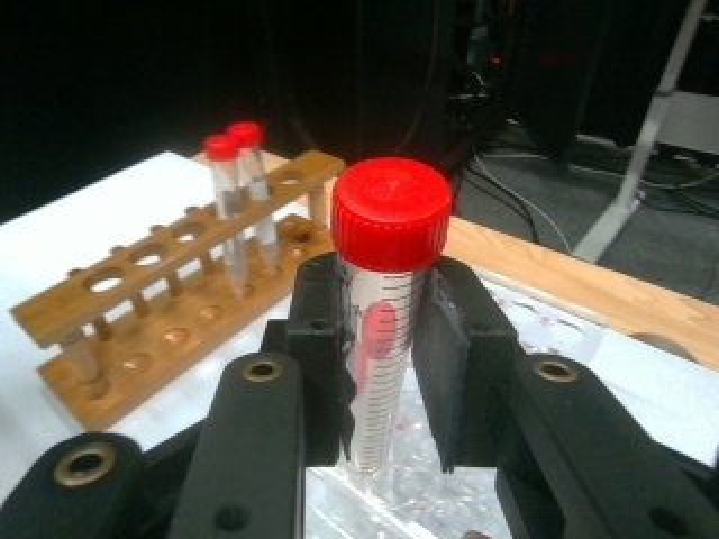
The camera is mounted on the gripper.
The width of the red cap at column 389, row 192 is 0.016 meters.
